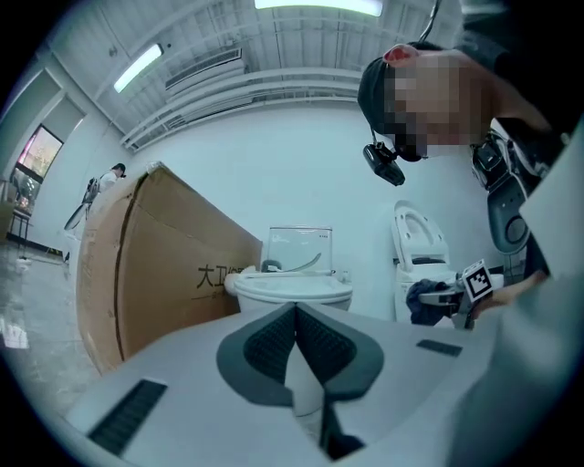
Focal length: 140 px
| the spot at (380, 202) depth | 100.0 cm |
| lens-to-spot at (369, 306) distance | 81.6 cm |
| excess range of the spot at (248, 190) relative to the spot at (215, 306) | 70.1 cm |
